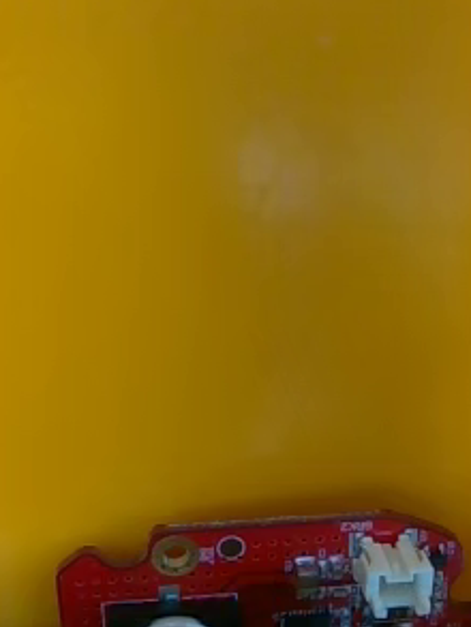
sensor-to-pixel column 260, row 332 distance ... 4.0 inches.
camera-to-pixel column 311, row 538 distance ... 4.3 inches.
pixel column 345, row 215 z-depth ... 3.9 inches.
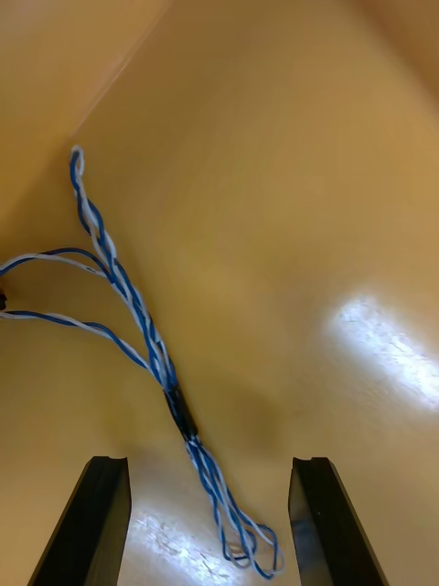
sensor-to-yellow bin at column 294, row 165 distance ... 3.9 inches.
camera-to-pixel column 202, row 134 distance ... 3.7 inches.
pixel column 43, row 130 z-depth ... 3.5 inches.
